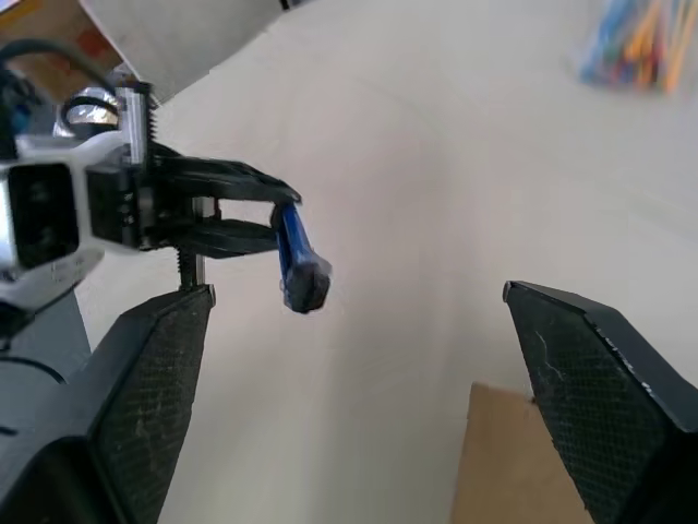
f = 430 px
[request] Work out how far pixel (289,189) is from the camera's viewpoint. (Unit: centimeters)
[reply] 19.2 cm
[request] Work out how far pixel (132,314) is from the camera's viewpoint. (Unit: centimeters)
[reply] 7.5 cm
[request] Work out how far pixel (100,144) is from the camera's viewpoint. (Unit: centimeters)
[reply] 20.4 cm
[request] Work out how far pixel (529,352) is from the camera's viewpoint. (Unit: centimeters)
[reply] 9.1 cm
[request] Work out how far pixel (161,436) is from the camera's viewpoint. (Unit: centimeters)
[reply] 7.1 cm
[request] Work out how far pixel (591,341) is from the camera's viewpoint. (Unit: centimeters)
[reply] 7.0 cm
